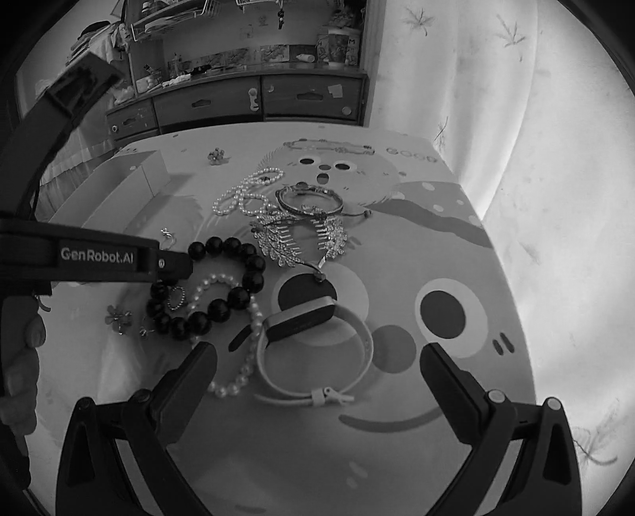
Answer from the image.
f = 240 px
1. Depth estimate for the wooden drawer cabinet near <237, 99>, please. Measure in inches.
26.2 inches
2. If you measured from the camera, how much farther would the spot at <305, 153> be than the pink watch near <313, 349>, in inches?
6.0 inches
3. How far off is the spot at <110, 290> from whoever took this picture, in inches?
6.2 inches
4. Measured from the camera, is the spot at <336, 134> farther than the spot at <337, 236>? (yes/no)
Yes
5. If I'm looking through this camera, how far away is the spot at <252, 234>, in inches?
8.0 inches
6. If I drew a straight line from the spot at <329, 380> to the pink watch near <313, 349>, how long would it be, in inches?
0.9 inches
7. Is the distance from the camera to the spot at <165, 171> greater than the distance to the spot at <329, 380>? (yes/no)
Yes
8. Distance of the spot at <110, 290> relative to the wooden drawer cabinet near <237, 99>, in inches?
32.2 inches
